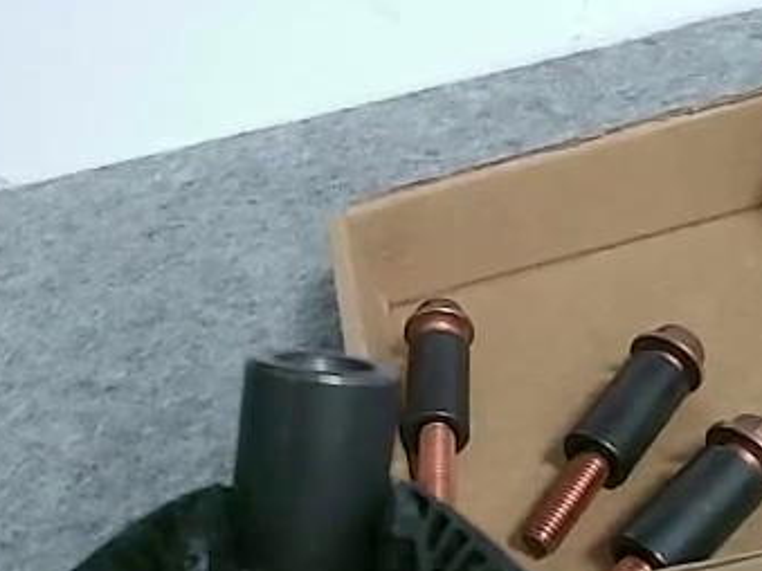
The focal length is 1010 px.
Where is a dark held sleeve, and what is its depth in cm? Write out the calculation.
Position in the image: (309, 506)
Opposite edges: (228, 503), (386, 526)
Span in the image = √((386 − 228)² + (526 − 503)²) = 160 px
Physical span ≈ 2.0 cm
Depth = focal length × physical span ÷ span in the image = 1010 × 2.0 ÷ 160 = 12.6 cm
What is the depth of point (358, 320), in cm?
26.5
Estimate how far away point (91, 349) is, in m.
0.35
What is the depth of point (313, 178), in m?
0.41
